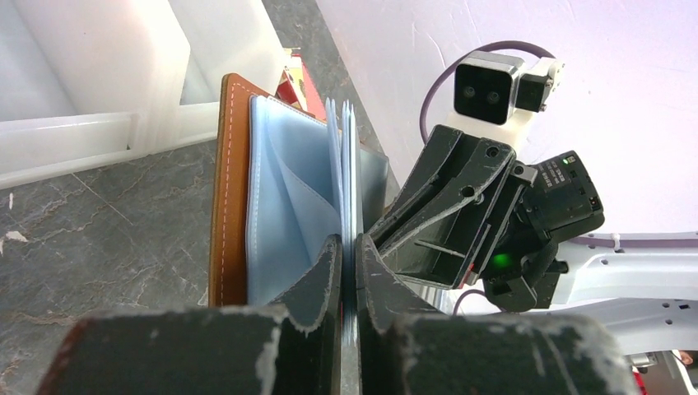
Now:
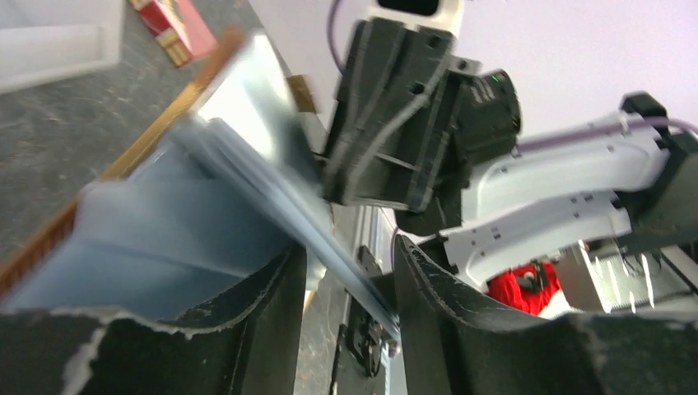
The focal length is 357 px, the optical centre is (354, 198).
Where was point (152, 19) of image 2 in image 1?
[284, 93]
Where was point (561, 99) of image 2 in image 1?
[649, 190]
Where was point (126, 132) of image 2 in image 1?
hidden
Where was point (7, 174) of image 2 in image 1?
[185, 199]
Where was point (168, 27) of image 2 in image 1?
[295, 100]
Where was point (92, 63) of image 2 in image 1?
hidden
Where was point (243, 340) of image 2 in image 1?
on the gripper
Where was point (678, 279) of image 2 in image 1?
out of view
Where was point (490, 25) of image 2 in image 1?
[572, 113]
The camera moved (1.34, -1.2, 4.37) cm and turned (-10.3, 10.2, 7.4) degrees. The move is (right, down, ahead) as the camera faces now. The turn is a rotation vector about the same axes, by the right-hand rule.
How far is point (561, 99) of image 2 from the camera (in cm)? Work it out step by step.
Match in image 1: (649, 190)
Lens distortion: small
Without the rotation = (649, 190) rotated by (10.3, -10.2, -7.4) degrees = (554, 99)
Disparity in x = 554 − 561 = -7 px, too small to triangulate
Depth ≈ 65.1 cm
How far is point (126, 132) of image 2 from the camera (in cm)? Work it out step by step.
Match in image 1: hidden, so can't triangulate
Depth ≈ 26.0 cm
